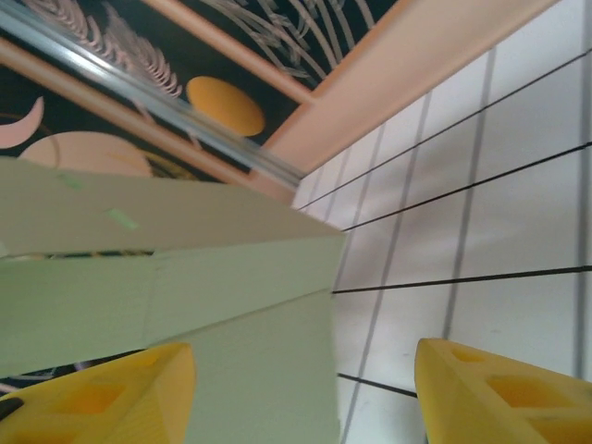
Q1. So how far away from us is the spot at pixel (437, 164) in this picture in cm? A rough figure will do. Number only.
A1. 42

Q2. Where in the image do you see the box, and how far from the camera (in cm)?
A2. (185, 277), 14 cm

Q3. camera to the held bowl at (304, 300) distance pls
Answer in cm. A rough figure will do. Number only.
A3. not visible

